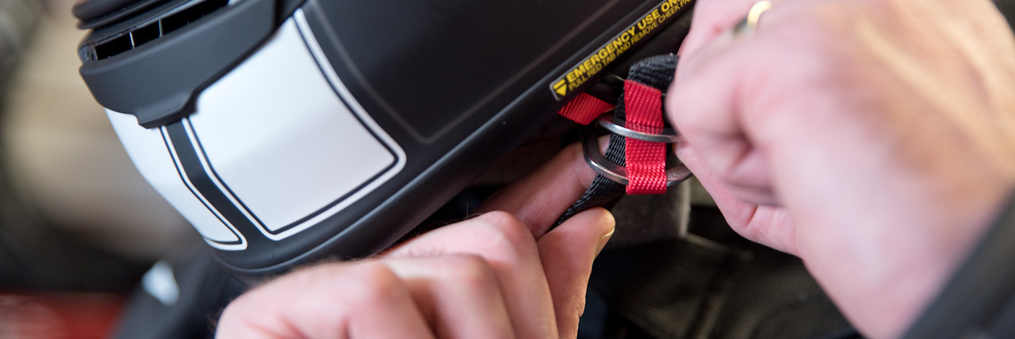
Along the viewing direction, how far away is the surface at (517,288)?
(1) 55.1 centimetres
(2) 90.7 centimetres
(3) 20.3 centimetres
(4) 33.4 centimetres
3
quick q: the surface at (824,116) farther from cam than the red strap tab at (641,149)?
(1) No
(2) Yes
1
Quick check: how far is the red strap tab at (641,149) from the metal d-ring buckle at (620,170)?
0.9 centimetres
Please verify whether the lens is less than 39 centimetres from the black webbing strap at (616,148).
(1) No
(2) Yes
2
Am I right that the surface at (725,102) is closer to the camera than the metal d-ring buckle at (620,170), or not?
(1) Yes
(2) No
1
